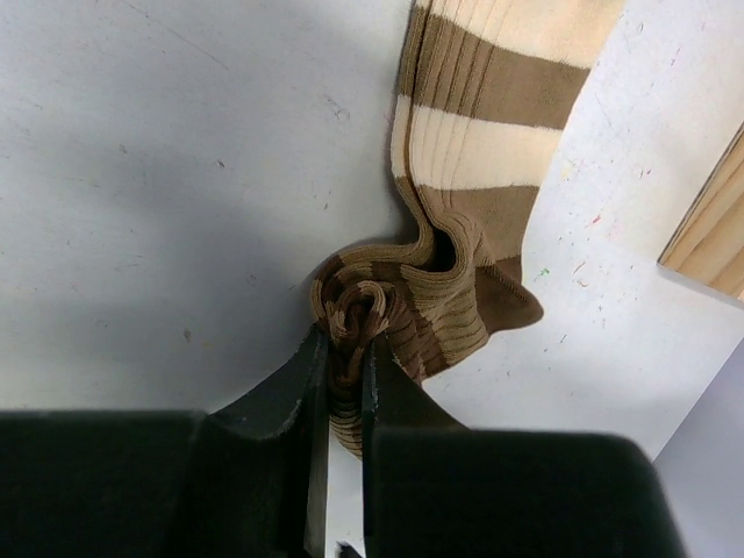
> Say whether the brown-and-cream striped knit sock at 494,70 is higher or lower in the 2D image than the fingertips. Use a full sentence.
The brown-and-cream striped knit sock at 494,70 is higher in the 2D image.
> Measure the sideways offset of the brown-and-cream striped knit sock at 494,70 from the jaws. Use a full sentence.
For the fingers to line up with the brown-and-cream striped knit sock at 494,70, the hand should shift 4.5 cm to the right.
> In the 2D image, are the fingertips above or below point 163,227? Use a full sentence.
In the 2D image, the fingertips are below point 163,227.
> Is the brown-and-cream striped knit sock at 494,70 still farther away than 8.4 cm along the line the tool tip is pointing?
no
